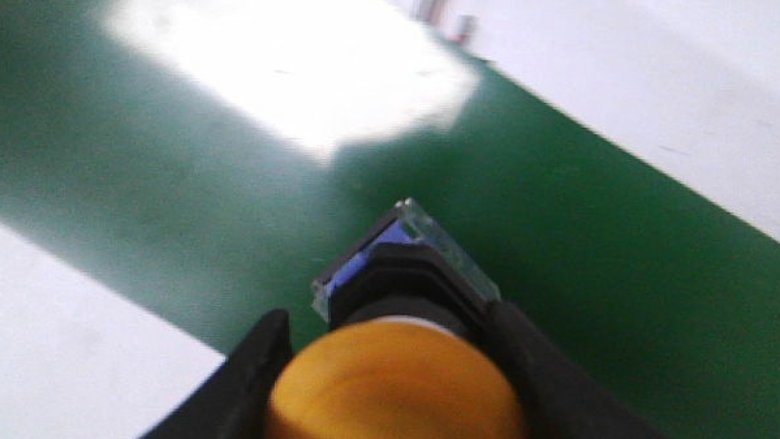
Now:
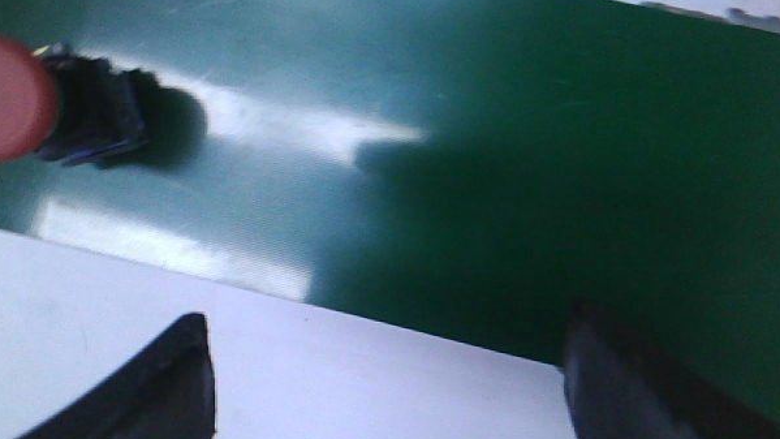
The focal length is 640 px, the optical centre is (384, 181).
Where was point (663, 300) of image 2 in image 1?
out of view
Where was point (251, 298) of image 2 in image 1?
hidden
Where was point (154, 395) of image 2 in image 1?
on the gripper
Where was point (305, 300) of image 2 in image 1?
out of view
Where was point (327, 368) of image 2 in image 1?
out of view
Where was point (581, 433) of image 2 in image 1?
on the gripper
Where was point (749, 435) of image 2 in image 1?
on the gripper
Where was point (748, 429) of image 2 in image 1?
on the gripper
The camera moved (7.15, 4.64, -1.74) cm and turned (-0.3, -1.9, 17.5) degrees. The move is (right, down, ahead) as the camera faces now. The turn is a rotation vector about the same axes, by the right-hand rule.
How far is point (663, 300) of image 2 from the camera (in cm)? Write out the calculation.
In image 1: out of view, so can't triangulate
Depth ≈ 25.8 cm
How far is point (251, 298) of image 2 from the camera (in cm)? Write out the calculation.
In image 1: hidden, so can't triangulate
Depth ≈ 33.4 cm
